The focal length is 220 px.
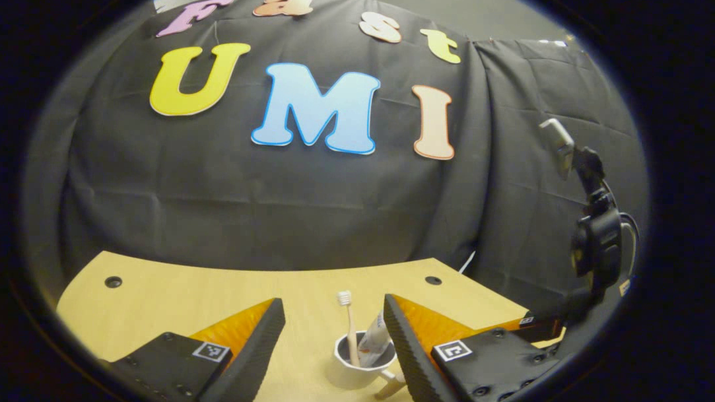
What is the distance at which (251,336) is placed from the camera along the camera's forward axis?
7.9 cm

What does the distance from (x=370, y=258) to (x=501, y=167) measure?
2.534ft

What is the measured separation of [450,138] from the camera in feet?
2.840

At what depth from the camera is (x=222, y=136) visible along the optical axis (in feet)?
1.754

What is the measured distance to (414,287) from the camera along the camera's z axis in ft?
1.979

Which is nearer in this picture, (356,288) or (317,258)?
(356,288)

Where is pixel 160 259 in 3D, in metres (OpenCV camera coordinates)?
(-0.696, 0.238, 0.481)

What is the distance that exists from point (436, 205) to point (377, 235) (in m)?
0.318

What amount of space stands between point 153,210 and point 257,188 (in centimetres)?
40.1

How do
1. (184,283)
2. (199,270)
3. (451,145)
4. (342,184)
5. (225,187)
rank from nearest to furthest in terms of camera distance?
(184,283) → (199,270) → (225,187) → (342,184) → (451,145)

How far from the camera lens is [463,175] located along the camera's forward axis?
892mm

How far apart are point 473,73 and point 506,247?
3.296 feet

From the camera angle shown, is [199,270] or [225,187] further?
[225,187]

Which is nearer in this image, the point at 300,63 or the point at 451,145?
the point at 300,63

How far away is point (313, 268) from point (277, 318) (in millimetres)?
642

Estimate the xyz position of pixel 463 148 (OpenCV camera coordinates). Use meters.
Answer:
(0.497, -0.277, 0.869)

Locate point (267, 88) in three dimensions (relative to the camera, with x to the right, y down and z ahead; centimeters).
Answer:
(-28.7, -43.0, 56.1)

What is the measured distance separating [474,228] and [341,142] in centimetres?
79.9

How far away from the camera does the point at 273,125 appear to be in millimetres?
595

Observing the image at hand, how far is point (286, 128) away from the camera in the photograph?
0.613m

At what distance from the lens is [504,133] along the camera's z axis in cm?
80.1

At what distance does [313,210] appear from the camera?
0.690 m

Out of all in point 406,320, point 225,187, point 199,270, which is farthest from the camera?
point 225,187
